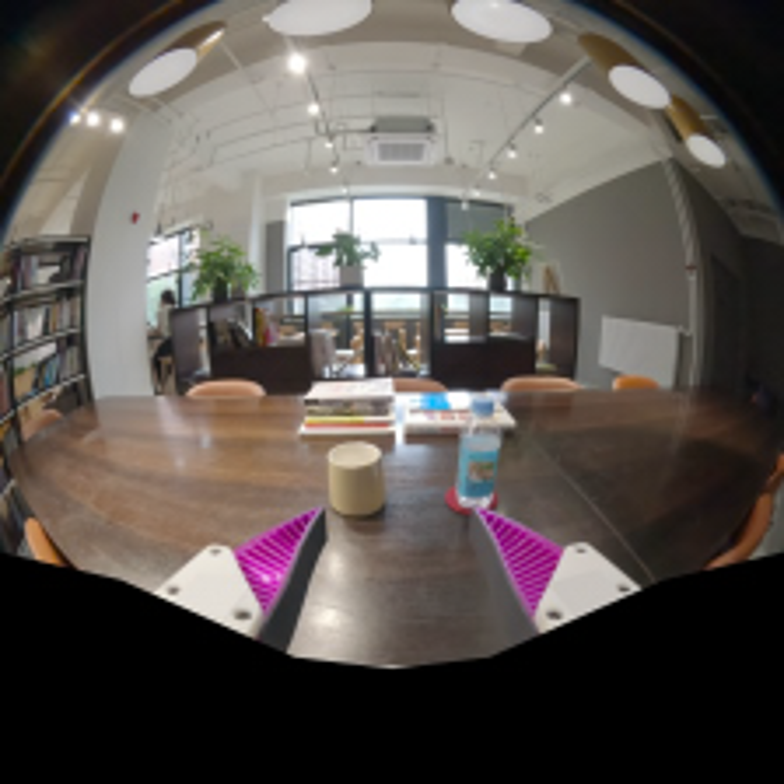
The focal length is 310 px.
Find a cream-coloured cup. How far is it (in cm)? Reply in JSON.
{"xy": [355, 470], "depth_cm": 42.7}
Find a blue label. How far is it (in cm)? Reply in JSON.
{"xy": [477, 470], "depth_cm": 42.9}
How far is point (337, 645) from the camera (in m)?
0.22
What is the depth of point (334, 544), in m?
0.38
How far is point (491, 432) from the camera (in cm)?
41.9
